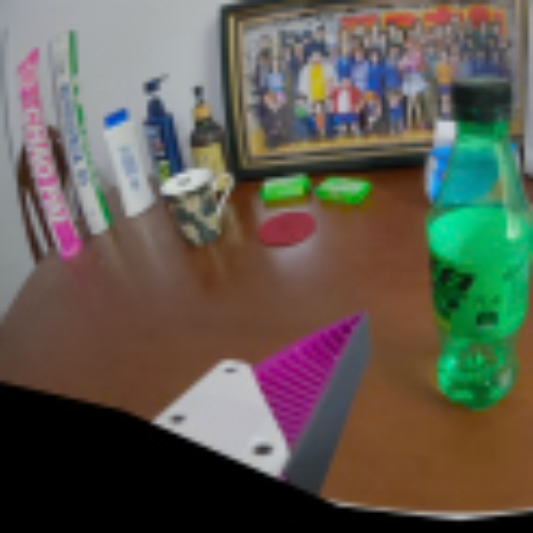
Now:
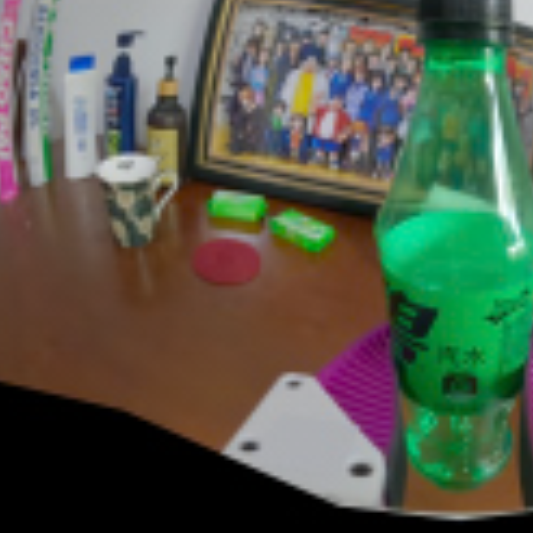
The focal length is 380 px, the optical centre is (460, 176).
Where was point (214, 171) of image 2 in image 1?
[258, 168]
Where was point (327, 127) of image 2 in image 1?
[344, 104]
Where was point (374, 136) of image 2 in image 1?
[384, 100]
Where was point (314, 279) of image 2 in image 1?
[361, 222]
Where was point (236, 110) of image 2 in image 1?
[264, 113]
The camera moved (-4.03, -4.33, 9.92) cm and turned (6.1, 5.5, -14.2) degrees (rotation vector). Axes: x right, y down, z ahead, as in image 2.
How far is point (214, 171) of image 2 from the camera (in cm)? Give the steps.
In image 1: (258, 168)
Lens distortion: too large to triangulate
Depth ≈ 52.7 cm
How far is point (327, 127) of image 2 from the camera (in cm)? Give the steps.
In image 1: (344, 104)
Lens distortion: too large to triangulate
Depth ≈ 56.0 cm
